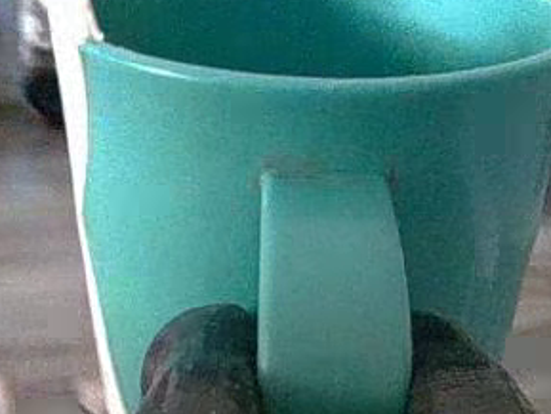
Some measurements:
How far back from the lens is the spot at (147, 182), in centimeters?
10.1 cm
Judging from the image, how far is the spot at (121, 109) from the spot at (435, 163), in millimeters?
40 mm
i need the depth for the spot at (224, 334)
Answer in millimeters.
81 mm
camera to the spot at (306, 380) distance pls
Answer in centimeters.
7.0 cm
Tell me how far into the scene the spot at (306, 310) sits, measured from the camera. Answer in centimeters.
7.4 cm
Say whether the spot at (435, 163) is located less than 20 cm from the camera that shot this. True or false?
true
